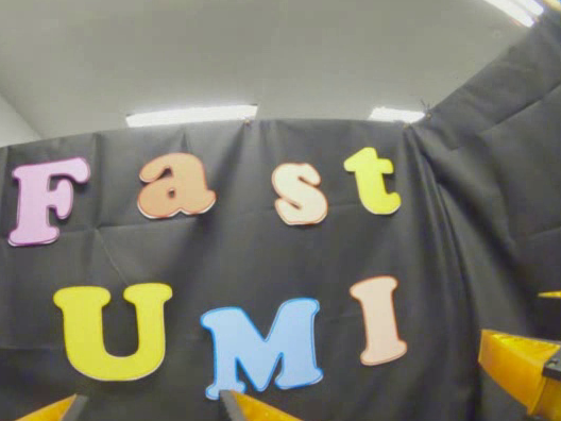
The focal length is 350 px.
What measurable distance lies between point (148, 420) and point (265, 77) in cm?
312.4

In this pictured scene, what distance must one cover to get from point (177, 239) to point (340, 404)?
76.1cm

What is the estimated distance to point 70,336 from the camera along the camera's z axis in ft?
2.576

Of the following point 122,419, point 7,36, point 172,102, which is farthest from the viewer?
point 172,102

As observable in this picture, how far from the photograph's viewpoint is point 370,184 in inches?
43.67

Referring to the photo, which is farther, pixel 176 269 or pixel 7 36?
pixel 7 36

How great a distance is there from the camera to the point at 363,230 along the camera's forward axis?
1074 millimetres

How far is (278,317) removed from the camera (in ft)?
3.101

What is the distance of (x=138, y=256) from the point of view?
0.949m

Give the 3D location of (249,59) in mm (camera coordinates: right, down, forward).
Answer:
(-159, -1521, 2772)

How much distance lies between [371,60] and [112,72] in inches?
91.65

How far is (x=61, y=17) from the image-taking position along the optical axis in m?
1.757

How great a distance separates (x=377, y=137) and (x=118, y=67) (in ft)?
7.787

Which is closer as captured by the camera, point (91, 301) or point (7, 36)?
point (91, 301)

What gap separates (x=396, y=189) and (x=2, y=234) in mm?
1380

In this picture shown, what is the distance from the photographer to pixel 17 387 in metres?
0.664

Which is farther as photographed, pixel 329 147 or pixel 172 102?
pixel 172 102

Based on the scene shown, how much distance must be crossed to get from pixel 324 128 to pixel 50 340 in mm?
1205

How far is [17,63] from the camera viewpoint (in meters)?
1.980

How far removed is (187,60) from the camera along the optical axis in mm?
2633

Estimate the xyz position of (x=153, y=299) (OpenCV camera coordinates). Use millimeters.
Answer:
(-359, 293, 899)

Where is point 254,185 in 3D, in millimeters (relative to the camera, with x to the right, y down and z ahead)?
(-81, -91, 1095)

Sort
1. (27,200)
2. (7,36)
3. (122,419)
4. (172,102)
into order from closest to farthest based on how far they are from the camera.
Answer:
1. (122,419)
2. (27,200)
3. (7,36)
4. (172,102)
